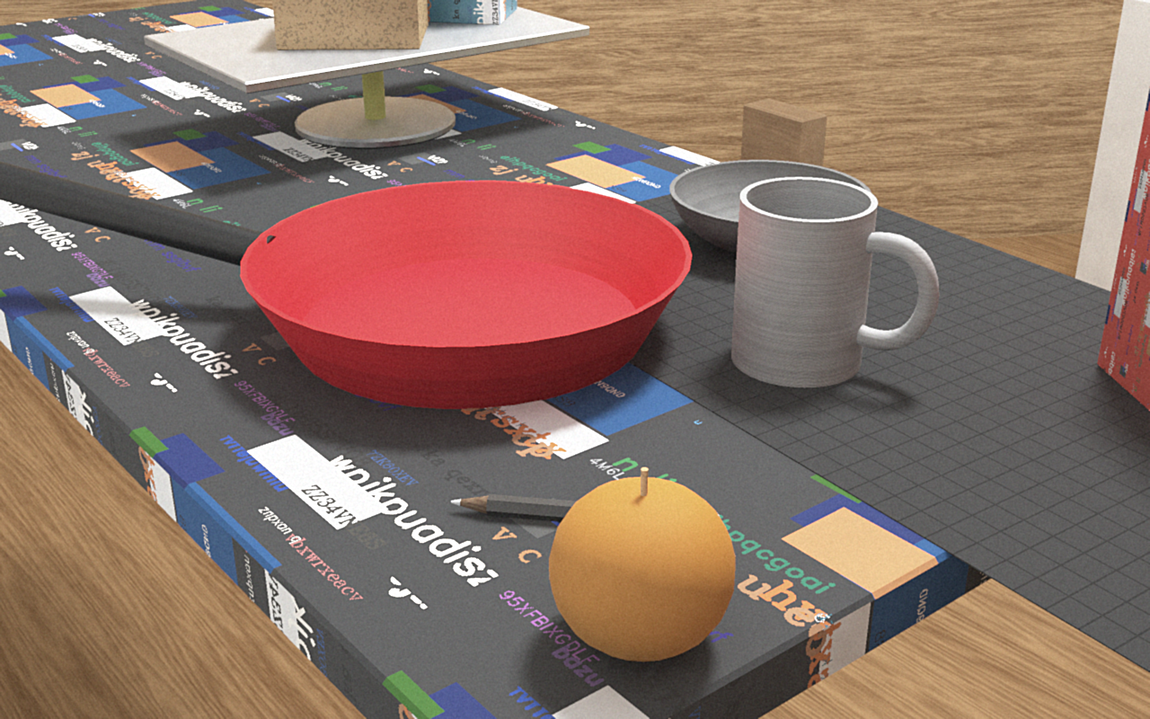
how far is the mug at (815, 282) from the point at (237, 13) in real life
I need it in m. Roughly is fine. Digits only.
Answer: 1.05
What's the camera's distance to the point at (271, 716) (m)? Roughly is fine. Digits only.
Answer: 1.76
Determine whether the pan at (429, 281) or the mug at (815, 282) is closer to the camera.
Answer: mug
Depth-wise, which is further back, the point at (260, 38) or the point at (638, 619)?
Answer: point at (260, 38)
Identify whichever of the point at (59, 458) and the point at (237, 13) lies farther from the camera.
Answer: point at (59, 458)
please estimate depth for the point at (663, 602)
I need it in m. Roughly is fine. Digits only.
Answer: 0.45
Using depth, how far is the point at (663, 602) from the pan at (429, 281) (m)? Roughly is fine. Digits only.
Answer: 0.38
